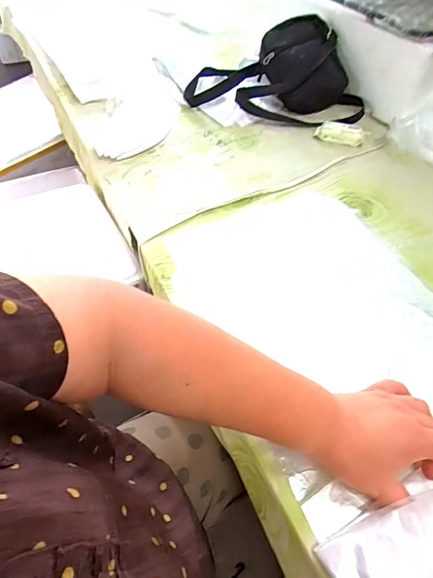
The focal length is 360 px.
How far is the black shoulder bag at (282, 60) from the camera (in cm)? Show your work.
Edge pixels: (182, 96), (360, 97)
Physical size ≈ 37.5 cm
Apparent size = sqrt((360 - 182)^2 + (97 - 96)^2) = 178 px
Depth = focal length * physical size / apparent size = 360 * 37.5 / 178 = 75.8 cm
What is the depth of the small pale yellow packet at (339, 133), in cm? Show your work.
Edge pixels: (315, 129), (364, 138)
Physical size ≈ 9.8 cm
Apparent size = sqrt((364 - 315)^2 + (138 - 129)^2) = 50 px
Depth = focal length * physical size / apparent size = 360 * 9.8 / 50 = 70.6 cm
